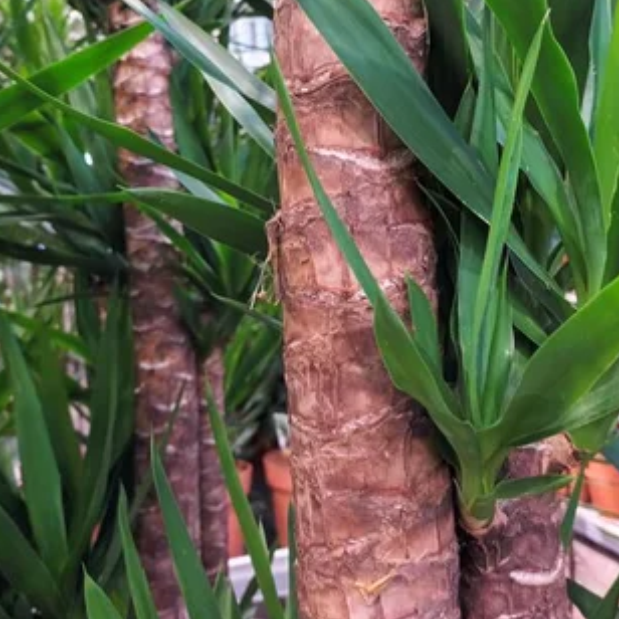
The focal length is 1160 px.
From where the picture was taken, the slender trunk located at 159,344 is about 113.7 cm away.
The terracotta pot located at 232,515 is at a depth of 170.3 cm.
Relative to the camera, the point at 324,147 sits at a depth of 66.8 cm.
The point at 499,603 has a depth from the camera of 67.6 cm.
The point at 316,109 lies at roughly 67.2 cm from the camera.
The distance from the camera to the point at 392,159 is 66.9 cm.
